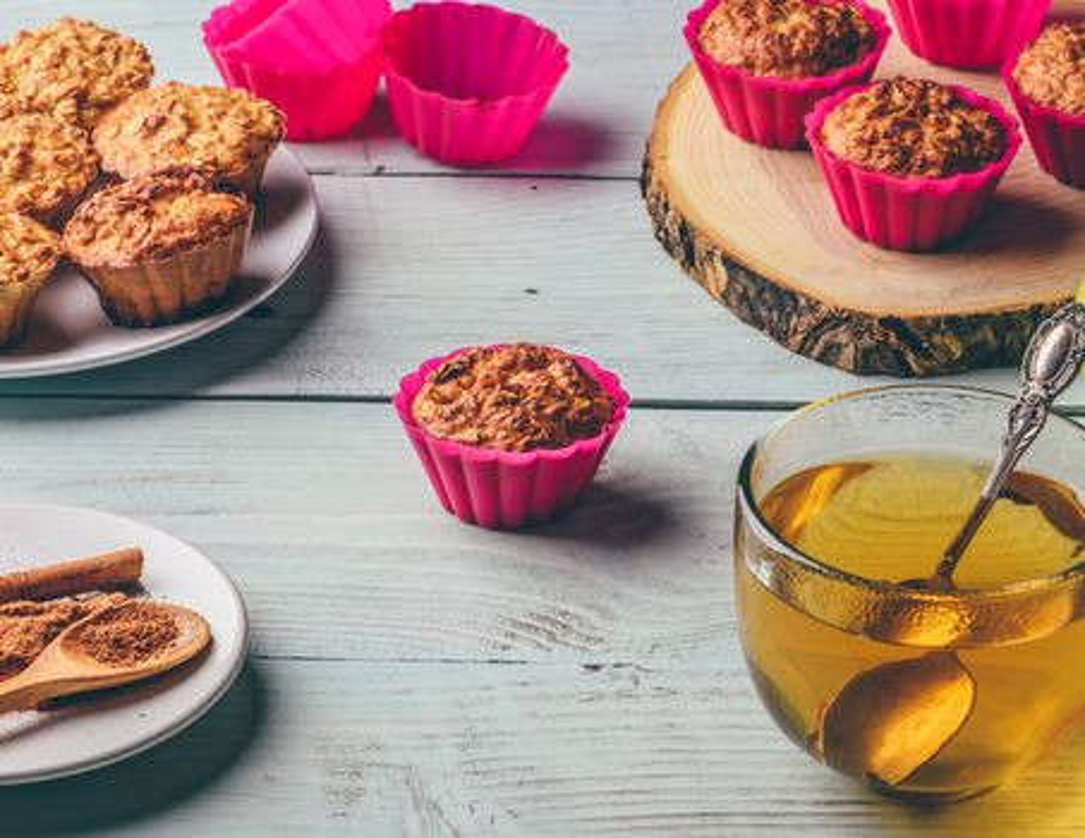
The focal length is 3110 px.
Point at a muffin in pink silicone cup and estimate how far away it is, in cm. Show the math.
Location: (511, 429)
Edge pixels: (408, 434), (621, 424)
Span in pixels = sqrt((621 - 408)^2 + (434 - 424)^2) = 213 px
Real span: about 6.4 cm
Distance from the camera = focal length * real span / span in pixels = 3110 * 6.4 / 213 = 93.4 cm
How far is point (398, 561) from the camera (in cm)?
93.8
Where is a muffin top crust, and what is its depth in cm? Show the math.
Location: (513, 398)
Edge pixels: (415, 398), (611, 401)
Span in pixels = sqrt((611 - 415)^2 + (401 - 398)^2) = 196 px
Real span: about 5.9 cm
Distance from the camera = focal length * real span / span in pixels = 3110 * 5.9 / 196 = 93.6 cm
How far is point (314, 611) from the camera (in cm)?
91.6
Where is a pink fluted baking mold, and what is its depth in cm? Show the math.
Location: (508, 472)
Edge pixels: (422, 463), (602, 460)
Span in pixels = sqrt((602 - 422)^2 + (463 - 460)^2) = 180 px
Real span: about 5.4 cm
Distance from the camera = focal length * real span / span in pixels = 3110 * 5.4 / 180 = 93.3 cm
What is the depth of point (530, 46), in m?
1.187
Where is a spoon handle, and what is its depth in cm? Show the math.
Location: (1026, 413)
Edge pixels: (944, 580), (1081, 305)
Span in pixels = sqrt((1081 - 944)^2 + (580 - 305)^2) = 307 px
Real span: about 8.2 cm
Distance from the camera = focal length * real span / span in pixels = 3110 * 8.2 / 307 = 83.1 cm
